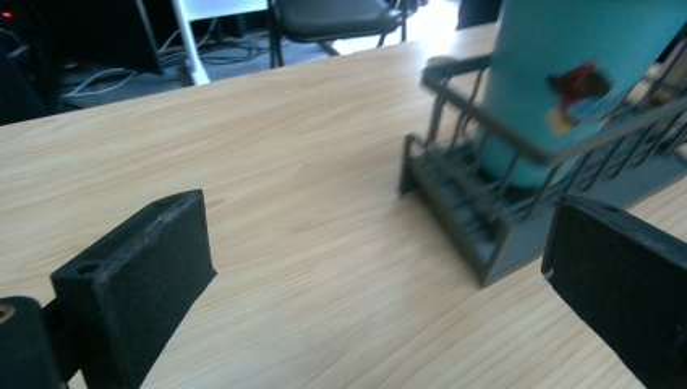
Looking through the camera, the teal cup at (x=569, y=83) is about 16 centimetres away.
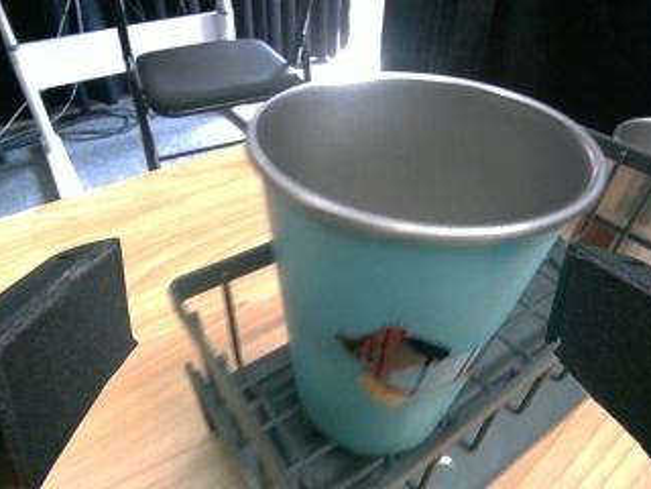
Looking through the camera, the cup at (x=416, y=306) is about 10 centimetres away.
